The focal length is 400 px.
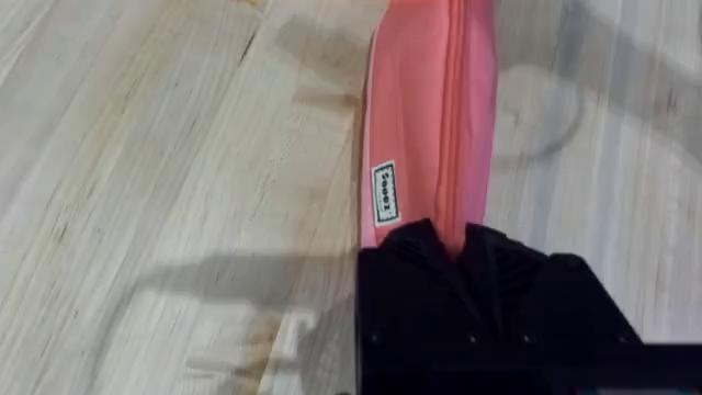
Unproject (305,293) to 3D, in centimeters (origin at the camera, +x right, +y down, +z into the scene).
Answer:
(-2.7, 5.9, 25.8)

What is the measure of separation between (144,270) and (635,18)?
44.3 cm

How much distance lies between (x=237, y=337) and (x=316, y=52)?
209mm

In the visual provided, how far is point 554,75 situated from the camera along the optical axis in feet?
1.067

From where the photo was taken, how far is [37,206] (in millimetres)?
250

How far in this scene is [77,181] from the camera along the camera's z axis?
257 mm

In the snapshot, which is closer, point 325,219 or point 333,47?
point 325,219

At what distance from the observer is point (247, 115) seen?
0.926ft

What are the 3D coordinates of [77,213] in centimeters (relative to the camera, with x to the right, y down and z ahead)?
(-17.1, 0.7, 25.2)

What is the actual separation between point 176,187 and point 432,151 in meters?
0.172

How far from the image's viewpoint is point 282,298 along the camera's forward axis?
25.5cm

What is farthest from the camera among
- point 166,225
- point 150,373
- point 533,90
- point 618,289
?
point 533,90

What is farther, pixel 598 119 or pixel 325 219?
pixel 598 119

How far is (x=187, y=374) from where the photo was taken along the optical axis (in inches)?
9.36

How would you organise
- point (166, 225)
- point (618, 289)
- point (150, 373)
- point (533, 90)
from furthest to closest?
point (533, 90)
point (618, 289)
point (166, 225)
point (150, 373)

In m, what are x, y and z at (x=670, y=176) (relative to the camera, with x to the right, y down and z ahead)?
(0.255, -0.020, 0.316)

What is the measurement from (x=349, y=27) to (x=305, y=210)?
0.490 ft

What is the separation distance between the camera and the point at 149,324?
0.793ft

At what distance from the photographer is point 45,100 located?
0.267 m

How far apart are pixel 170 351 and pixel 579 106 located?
346 mm

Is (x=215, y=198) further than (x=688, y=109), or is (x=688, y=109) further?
(x=688, y=109)

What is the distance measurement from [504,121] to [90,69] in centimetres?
30.2

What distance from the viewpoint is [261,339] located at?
24.8 centimetres
